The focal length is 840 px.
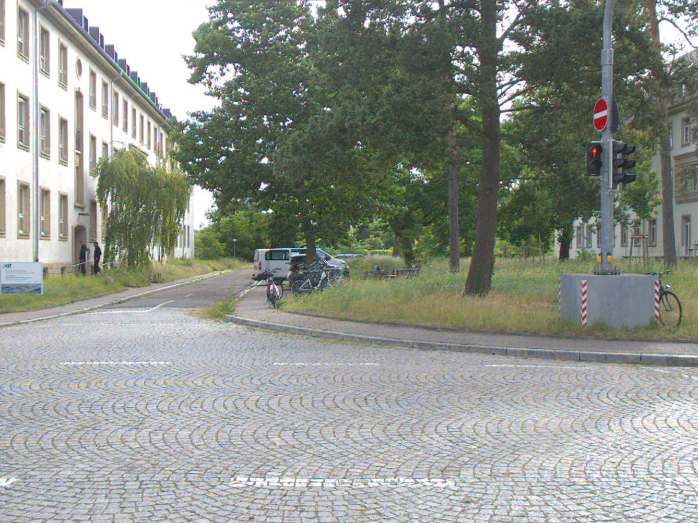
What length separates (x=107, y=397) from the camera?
8793 mm

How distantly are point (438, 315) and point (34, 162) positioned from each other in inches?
936

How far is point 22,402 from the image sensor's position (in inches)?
337

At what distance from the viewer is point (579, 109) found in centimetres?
2091

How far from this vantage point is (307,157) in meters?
19.2

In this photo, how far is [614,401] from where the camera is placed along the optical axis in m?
8.71

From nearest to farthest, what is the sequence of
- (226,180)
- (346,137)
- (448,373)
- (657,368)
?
(448,373)
(657,368)
(346,137)
(226,180)

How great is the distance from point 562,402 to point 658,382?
2.04 m

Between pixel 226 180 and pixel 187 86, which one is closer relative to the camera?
pixel 226 180

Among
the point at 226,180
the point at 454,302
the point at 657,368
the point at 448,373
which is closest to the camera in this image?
the point at 448,373

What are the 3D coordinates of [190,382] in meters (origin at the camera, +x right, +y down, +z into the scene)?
(-1.87, 1.37, 9.88)

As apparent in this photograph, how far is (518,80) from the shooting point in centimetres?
2183

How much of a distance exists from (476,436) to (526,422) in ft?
2.61

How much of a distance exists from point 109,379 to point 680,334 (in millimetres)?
9808

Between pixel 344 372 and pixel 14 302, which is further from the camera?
pixel 14 302

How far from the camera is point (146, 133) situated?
62.9 metres

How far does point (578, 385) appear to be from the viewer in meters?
9.72

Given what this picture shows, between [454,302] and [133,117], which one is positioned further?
[133,117]

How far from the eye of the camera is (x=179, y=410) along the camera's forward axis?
810 centimetres

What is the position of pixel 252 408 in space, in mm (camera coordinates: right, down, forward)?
(-945, 1369, 8204)

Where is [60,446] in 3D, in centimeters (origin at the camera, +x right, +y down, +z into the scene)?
(-229, 140, 664)

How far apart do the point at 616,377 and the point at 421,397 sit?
3.01 m

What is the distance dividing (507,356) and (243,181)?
22.6 m
